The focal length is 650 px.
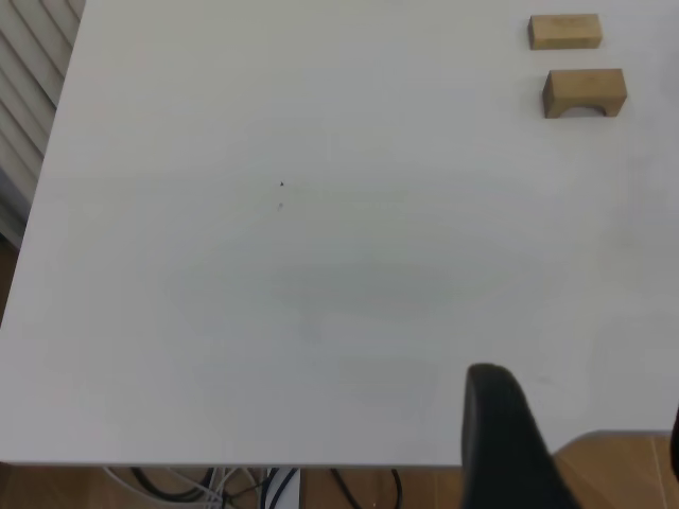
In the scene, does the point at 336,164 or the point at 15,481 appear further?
the point at 15,481

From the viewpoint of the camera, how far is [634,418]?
18.08 inches

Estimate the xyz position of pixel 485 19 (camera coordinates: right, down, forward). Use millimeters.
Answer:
(133, -234, 631)

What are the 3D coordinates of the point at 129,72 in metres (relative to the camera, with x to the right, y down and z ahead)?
(-0.207, -0.182, 0.628)

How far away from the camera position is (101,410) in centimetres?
48.4

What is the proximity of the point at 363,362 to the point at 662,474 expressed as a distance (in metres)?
0.958

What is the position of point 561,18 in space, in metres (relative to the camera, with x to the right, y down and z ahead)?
(0.199, -0.226, 0.607)

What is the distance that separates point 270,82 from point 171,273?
20.9 cm

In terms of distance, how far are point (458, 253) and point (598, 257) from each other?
10.8 centimetres

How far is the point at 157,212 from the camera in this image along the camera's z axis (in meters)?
0.557

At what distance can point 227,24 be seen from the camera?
25.50 inches

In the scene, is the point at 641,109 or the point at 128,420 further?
the point at 641,109

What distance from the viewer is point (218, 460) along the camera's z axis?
0.463m

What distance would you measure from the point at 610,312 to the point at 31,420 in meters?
0.439

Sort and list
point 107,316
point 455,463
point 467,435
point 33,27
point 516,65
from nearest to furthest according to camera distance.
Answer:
point 467,435 < point 455,463 < point 107,316 < point 516,65 < point 33,27

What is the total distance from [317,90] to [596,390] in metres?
0.353

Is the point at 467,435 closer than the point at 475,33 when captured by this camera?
Yes

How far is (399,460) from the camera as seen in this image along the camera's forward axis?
17.94 inches

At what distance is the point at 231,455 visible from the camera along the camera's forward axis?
1.522 feet

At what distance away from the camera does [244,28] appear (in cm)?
64.4

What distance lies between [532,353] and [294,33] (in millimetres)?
380

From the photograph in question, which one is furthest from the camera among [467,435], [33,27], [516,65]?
[33,27]

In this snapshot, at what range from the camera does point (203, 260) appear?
53.4 centimetres
